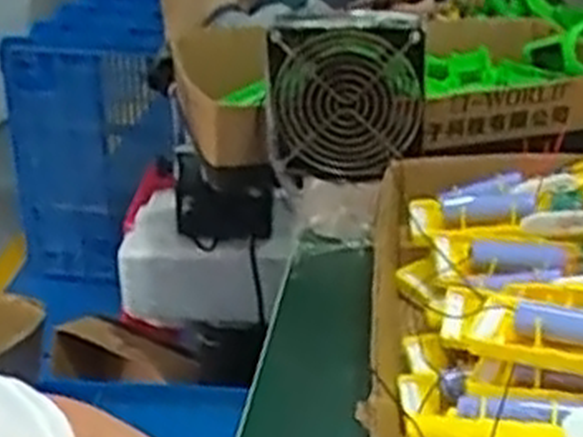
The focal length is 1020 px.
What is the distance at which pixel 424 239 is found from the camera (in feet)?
2.383

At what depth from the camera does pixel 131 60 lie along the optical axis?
2.094 metres

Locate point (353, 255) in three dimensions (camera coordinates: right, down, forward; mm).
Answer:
(49, 30, 809)

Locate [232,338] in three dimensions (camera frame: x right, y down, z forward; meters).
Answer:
(-0.073, 0.149, 1.267)

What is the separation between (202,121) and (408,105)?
0.195m

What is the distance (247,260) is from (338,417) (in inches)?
20.70

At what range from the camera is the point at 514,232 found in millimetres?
698

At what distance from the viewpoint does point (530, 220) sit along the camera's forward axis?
70.2 cm

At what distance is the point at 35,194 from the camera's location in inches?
85.59

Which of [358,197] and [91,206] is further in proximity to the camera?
[91,206]

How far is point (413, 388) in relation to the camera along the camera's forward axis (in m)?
0.617

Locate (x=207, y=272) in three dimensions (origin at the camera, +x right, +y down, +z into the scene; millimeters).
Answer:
(-96, 62, 1181)

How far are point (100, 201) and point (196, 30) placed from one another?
3.655ft

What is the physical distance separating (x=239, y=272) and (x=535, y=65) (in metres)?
0.397

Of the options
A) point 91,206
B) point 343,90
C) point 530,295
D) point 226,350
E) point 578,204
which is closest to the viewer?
point 530,295

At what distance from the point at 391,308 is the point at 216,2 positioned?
0.681 meters

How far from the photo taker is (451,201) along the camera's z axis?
0.745 metres

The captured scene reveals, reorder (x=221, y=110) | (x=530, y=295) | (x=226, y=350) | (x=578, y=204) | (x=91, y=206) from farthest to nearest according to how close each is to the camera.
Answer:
1. (x=91, y=206)
2. (x=226, y=350)
3. (x=221, y=110)
4. (x=578, y=204)
5. (x=530, y=295)

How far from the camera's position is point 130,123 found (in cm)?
220.0

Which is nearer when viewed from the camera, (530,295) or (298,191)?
(530,295)

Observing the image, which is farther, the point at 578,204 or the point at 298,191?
the point at 298,191

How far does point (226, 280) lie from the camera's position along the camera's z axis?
1.164 m

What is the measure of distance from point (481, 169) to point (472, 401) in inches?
12.85
